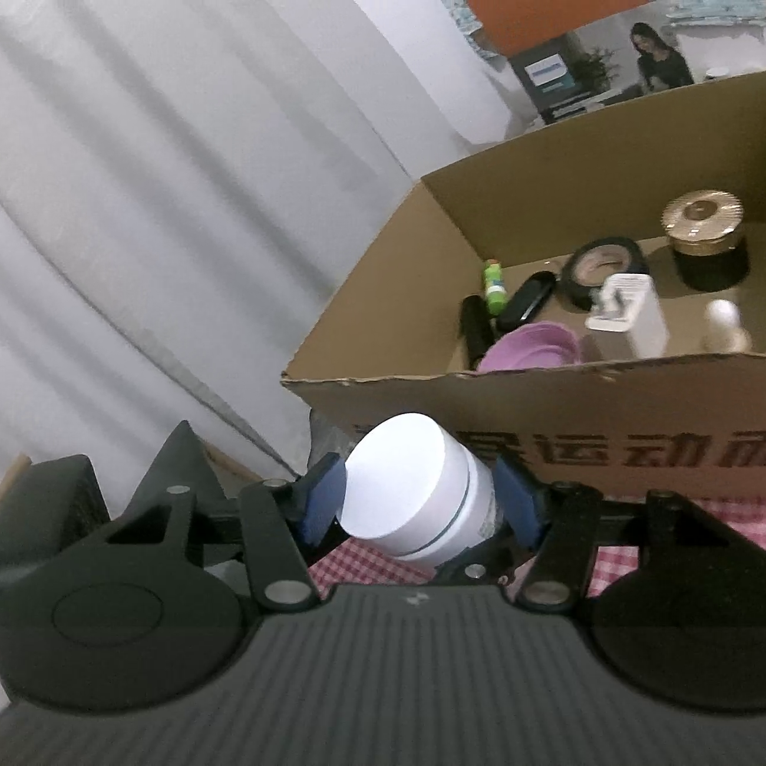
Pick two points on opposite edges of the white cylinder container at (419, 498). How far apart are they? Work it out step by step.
True size ≈ 3.9 cm
Opposite edges: (375, 547), (462, 446)
Apparent size = sqrt((462 - 375)^2 + (547 - 446)^2) = 133 px
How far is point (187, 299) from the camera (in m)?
1.034
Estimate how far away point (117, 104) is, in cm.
84.0
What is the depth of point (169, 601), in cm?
4.8
